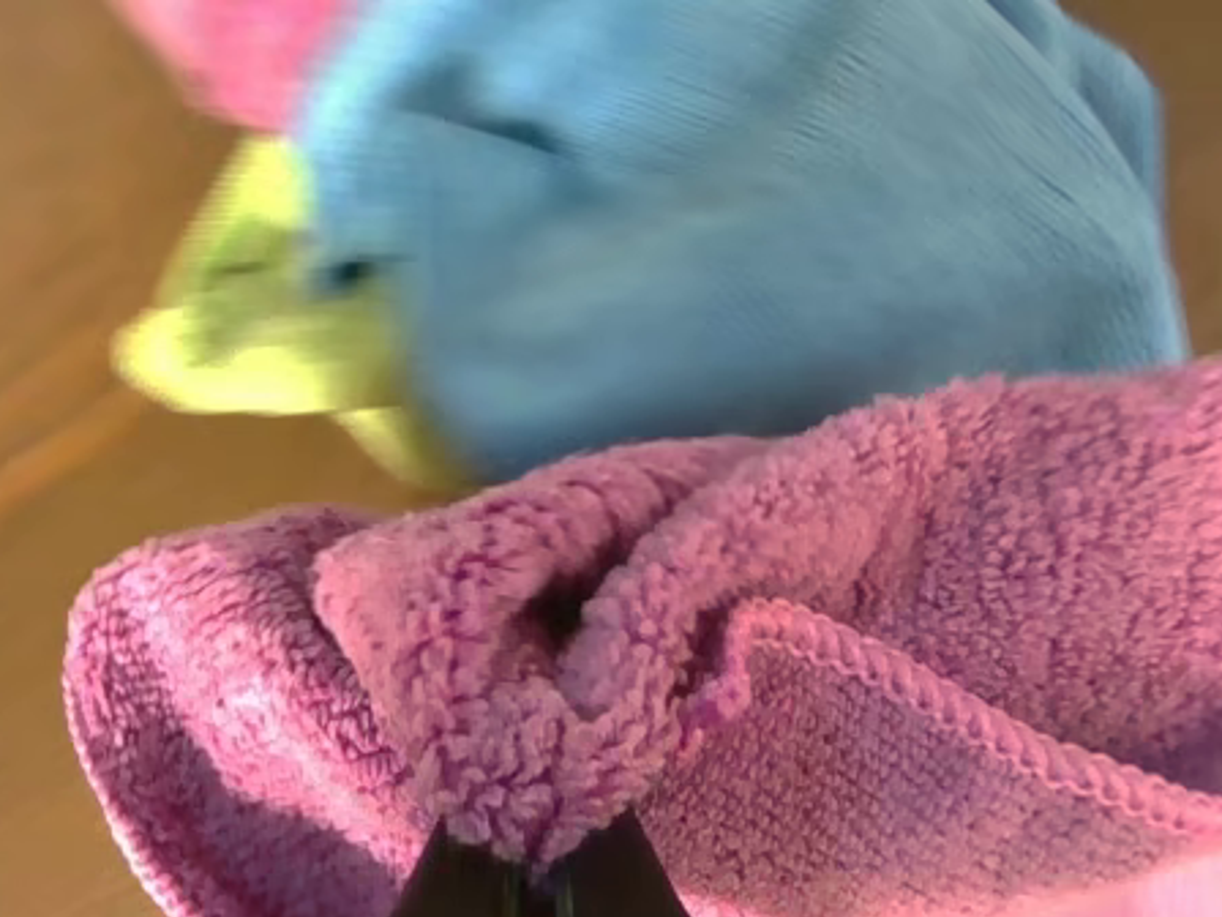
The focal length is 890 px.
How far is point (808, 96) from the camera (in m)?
0.167
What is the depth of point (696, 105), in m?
0.183
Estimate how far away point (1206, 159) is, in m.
0.200
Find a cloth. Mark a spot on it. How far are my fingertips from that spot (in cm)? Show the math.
Where the fingertips would meet: at (522, 812), depth ≈ 9.5 cm
Cloth: at (724, 216), depth ≈ 16.4 cm
Ahead = object depth - fingertip depth = 16.4 - 9.5 = 6.9 cm
Right of the fingertips ≈ 3.7 cm
Down from the fingertips ≈ -8.5 cm
Straight-line distance = √(ahead² + right² + down²) = √(6.9² + 3.7² + (-8.5)²) = 11.6 cm
